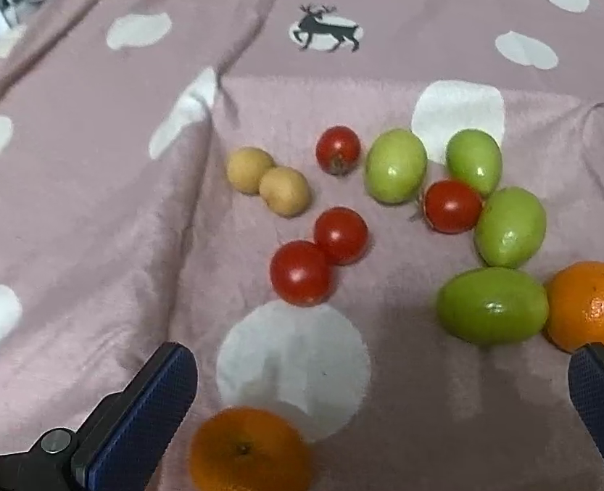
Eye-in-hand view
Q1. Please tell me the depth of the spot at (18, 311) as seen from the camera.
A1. approx. 204 mm

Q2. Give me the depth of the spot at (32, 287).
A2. approx. 214 mm

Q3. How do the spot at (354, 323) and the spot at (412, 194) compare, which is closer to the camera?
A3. the spot at (354, 323)

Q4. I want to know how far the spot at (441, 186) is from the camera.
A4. approx. 228 mm

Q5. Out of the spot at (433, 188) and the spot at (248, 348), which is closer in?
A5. the spot at (248, 348)

